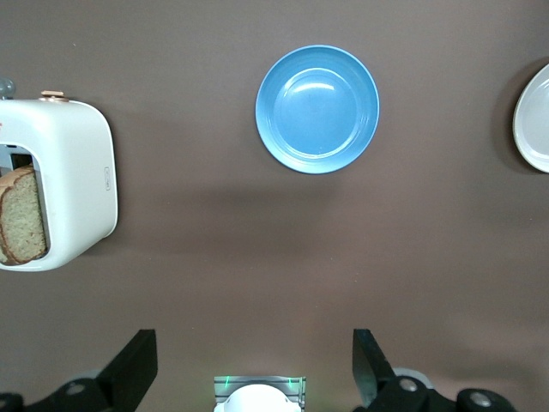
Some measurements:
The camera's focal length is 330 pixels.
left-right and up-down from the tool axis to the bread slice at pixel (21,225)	left by 29.5 centimetres, then up by 2.3 centimetres
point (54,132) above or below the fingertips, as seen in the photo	above
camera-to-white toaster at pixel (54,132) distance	41.1 centimetres
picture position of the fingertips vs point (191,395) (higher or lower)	higher
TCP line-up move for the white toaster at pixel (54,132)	left by 26.9 centimetres, then up by 13.6 centimetres
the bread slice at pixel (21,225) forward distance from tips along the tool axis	23.1 centimetres
